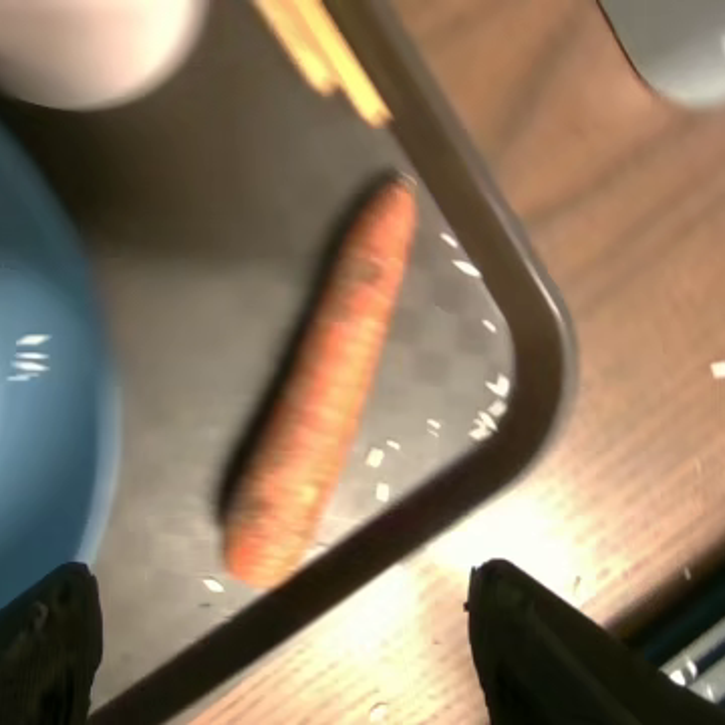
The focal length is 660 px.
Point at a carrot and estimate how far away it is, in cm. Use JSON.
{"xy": [303, 446], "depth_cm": 19.3}
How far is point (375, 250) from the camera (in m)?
0.192
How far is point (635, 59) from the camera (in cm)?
20.4
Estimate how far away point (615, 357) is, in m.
0.225
